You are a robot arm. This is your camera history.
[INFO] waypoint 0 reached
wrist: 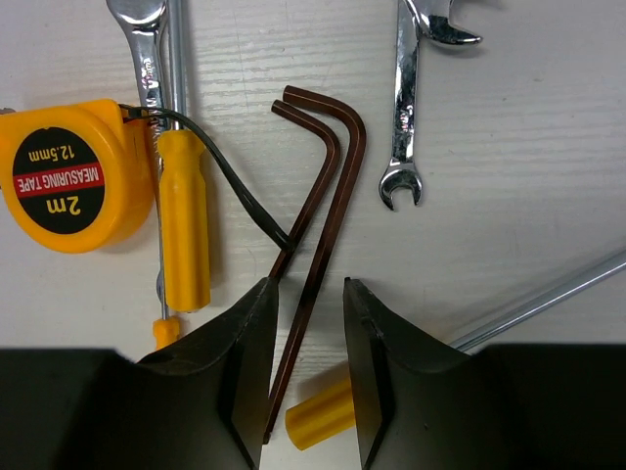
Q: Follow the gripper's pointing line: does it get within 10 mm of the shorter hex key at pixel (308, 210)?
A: No
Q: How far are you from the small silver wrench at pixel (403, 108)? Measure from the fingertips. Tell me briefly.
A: Looks like 74 mm.
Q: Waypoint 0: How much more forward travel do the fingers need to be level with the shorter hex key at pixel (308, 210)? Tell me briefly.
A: About 21 mm along the axis.
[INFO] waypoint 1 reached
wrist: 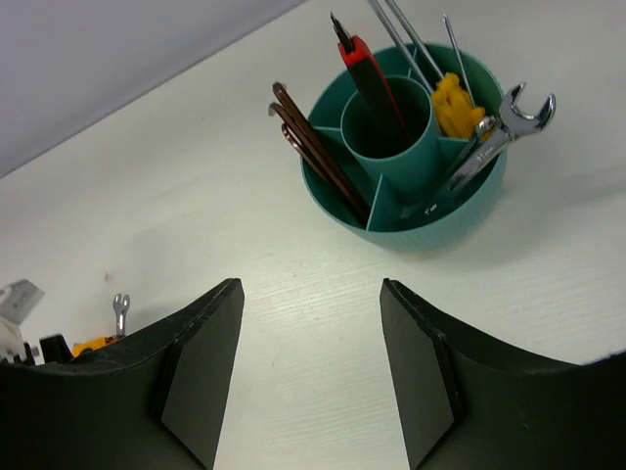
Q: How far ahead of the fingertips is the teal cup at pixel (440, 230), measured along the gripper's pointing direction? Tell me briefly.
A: That'd be 91 mm.
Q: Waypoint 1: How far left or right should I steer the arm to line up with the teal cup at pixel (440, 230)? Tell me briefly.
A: Just about 88 mm to the right.
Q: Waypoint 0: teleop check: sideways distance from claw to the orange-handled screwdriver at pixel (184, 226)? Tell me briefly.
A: Estimate: 46 mm to the left.
